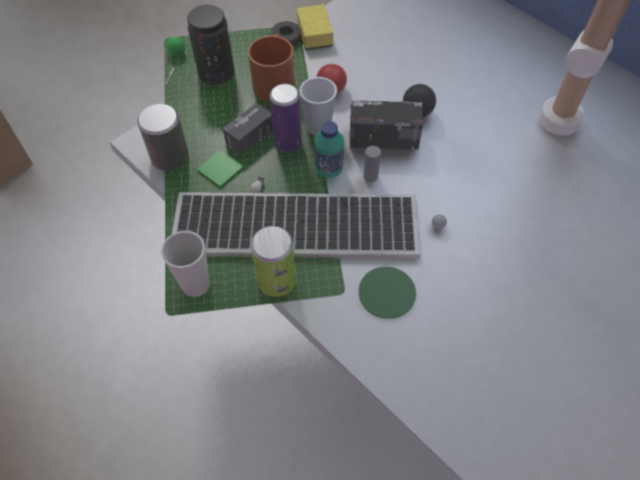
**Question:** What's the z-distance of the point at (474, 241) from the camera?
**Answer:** Approx. 1.13 m.

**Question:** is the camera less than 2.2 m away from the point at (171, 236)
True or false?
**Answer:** True.

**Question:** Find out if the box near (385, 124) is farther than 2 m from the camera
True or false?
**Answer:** False.

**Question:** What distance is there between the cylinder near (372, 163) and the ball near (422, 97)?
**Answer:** Approx. 0.19 m.

